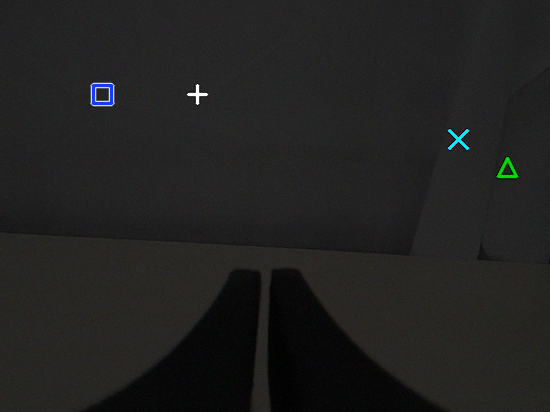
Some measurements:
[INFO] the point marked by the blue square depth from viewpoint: 64.5 centimeters.
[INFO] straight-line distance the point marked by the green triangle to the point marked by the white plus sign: 40.7 centimeters.
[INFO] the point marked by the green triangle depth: 67.0 centimeters.
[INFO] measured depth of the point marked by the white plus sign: 64.9 centimeters.
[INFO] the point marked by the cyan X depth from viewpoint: 65.9 centimeters.
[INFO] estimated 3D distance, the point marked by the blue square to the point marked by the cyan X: 45.6 centimeters.
